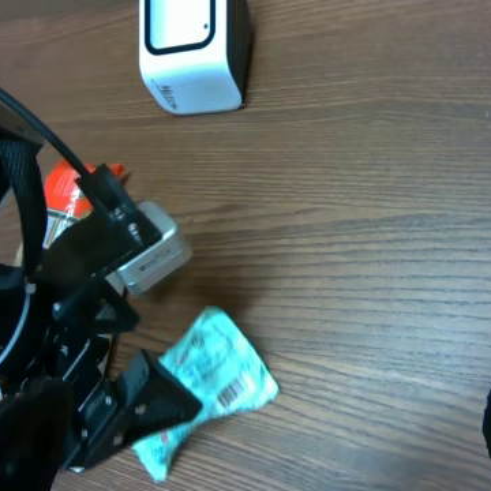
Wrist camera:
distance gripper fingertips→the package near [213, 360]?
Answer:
25.3 cm.
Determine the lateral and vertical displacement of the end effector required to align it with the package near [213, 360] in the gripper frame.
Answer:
5.0 cm to the left; 15.0 cm down.
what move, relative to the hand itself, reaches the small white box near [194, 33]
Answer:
7.4 cm to the left; 7.9 cm up; 35.2 cm forward.
